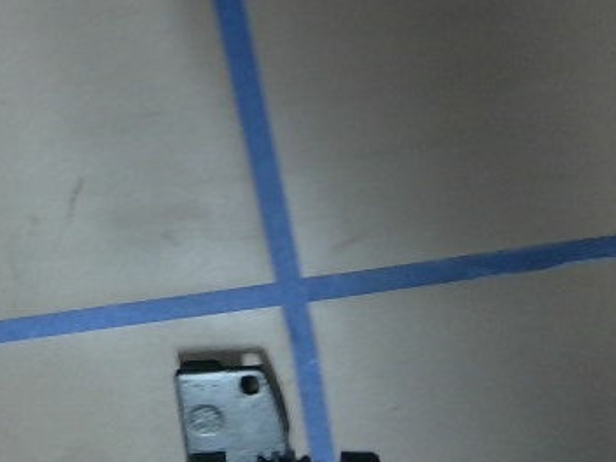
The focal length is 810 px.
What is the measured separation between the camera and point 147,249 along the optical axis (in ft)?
0.97

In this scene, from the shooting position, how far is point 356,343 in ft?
1.04

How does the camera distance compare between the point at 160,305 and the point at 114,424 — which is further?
the point at 114,424

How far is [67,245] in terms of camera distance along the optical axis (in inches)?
11.58

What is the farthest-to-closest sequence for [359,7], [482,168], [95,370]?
[95,370], [482,168], [359,7]

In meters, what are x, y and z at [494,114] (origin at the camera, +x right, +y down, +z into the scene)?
(0.063, -0.040, 0.284)

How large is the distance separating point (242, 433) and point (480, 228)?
0.12 metres

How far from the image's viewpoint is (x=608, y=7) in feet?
0.89

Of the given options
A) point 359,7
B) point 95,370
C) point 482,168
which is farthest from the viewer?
point 95,370

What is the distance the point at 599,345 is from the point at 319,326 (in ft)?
0.35

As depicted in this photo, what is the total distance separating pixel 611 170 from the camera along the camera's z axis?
0.29m

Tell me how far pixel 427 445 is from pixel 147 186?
0.513ft

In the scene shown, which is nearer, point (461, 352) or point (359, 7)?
point (359, 7)

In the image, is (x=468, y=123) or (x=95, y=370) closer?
(x=468, y=123)

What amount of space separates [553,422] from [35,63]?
0.24m

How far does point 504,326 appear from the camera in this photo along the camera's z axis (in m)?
0.32

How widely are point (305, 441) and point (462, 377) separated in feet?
0.22

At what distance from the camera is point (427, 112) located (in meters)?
0.28

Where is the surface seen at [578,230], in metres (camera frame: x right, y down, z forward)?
(0.096, 0.000, 0.303)

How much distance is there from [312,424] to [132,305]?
8.9 centimetres

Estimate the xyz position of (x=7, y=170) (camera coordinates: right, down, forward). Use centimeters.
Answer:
(-10.7, -2.2, 28.1)

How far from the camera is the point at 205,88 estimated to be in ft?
0.90

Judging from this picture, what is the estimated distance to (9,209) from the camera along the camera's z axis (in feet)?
0.94
